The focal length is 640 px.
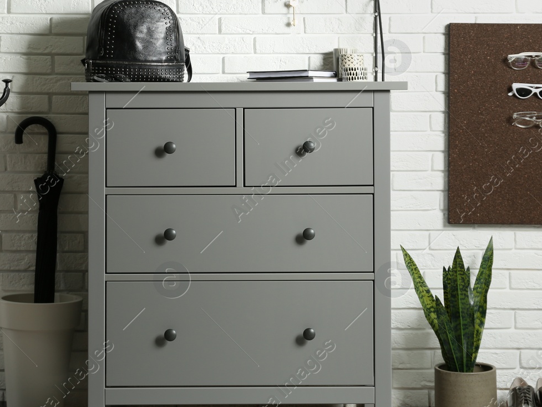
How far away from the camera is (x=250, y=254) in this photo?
207cm

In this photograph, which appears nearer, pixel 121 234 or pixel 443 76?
pixel 121 234

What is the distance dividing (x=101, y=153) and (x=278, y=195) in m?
0.58

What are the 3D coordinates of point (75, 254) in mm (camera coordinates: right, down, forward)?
(-788, 201, 2593)

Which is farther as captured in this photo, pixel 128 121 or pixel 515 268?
pixel 515 268

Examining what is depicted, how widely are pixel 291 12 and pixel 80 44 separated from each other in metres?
0.86

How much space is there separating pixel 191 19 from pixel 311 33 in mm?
488

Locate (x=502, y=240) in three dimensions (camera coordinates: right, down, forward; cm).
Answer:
(93, 15, 256)

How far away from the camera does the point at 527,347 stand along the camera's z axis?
2575 mm

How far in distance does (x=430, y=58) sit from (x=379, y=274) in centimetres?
99

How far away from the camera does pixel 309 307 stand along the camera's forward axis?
81.8 inches

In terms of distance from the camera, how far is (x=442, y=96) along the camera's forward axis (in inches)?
100

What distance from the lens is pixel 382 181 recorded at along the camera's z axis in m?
2.06

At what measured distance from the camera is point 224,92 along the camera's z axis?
2.05 metres

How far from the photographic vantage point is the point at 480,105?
2.51 m

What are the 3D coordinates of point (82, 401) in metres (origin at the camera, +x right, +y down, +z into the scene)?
(-0.74, 0.78, 2.57)

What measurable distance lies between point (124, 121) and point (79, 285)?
85cm

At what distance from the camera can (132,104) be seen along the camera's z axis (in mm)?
2053

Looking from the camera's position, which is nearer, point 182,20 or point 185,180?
point 185,180

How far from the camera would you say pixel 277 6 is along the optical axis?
2540 millimetres

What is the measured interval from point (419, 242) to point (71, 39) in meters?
1.63
